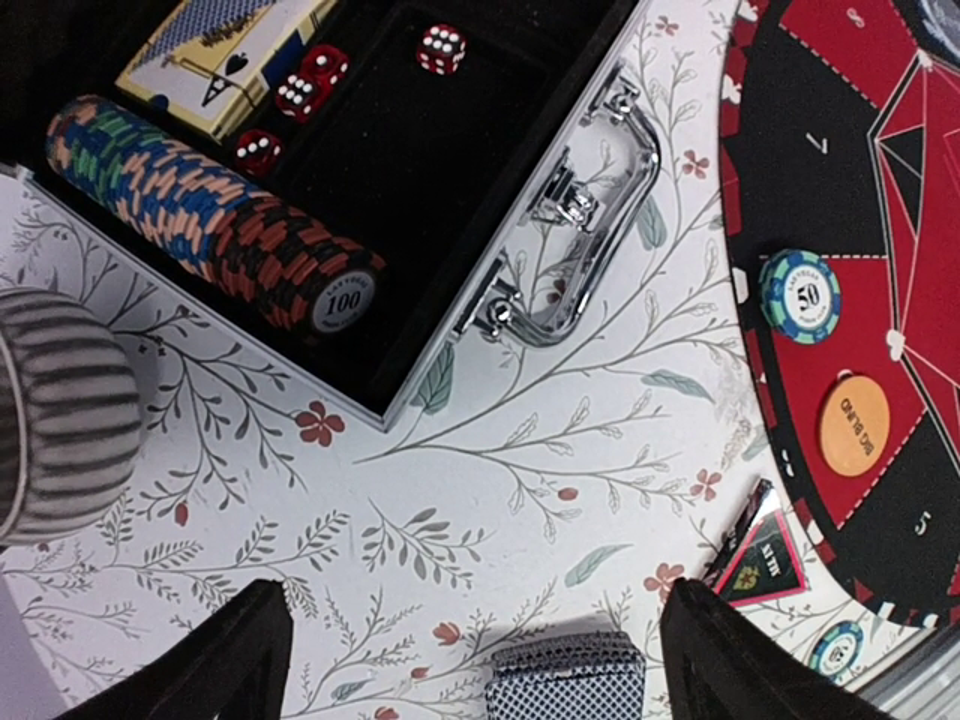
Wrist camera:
Input: Distance of the case at column 414, row 165 from the gripper fingertips?
Output: roughly 16.1 cm
